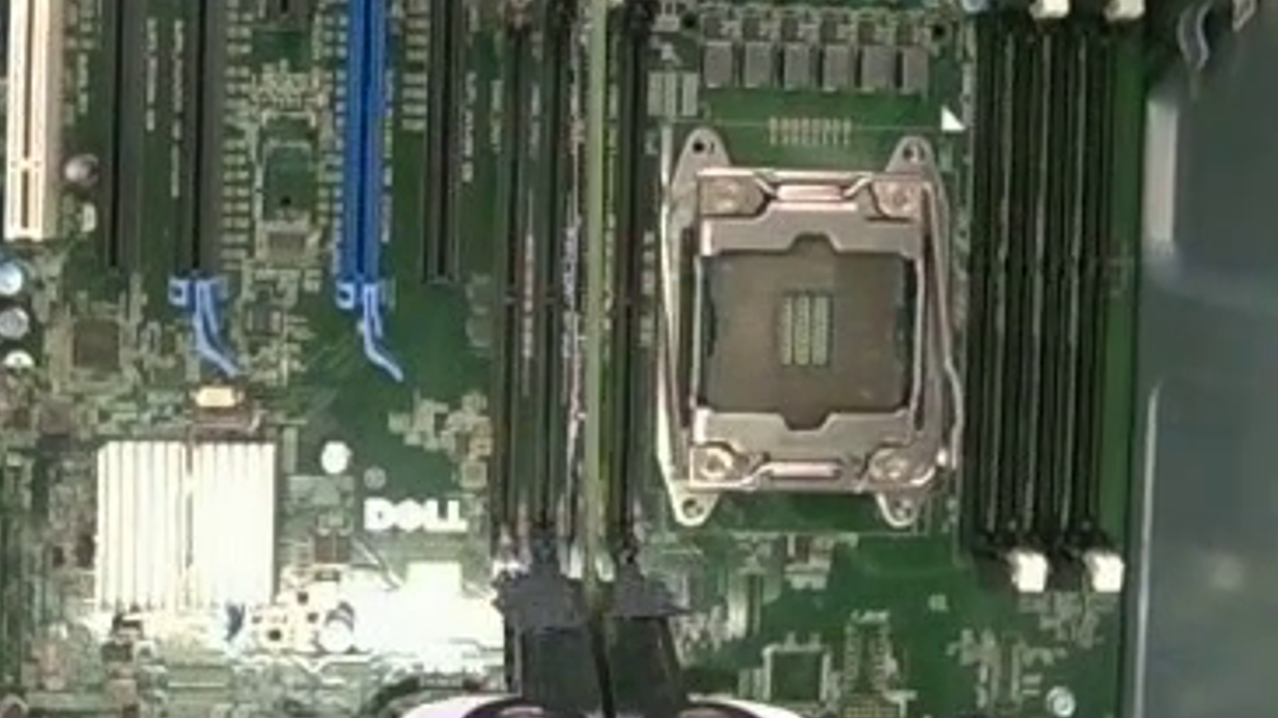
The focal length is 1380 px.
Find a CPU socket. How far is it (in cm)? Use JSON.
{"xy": [807, 278], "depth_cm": 36.1}
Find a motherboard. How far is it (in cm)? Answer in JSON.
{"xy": [474, 173], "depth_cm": 35.8}
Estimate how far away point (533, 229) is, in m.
0.36
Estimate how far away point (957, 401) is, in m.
0.36
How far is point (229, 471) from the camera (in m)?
0.35
